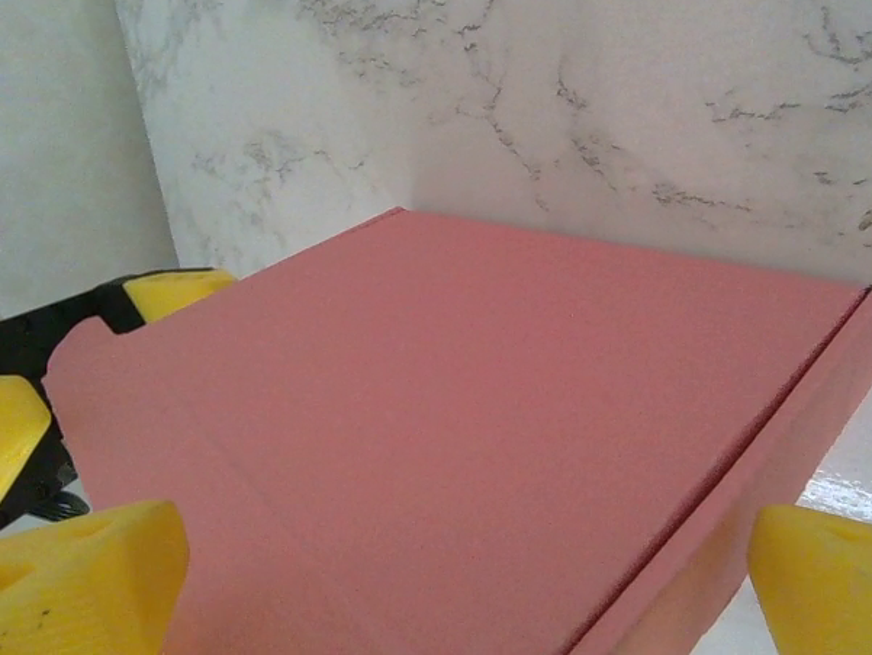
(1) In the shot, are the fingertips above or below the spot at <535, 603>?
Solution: above
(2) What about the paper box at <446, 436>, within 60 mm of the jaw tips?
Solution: yes
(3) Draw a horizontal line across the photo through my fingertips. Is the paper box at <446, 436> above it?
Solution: yes
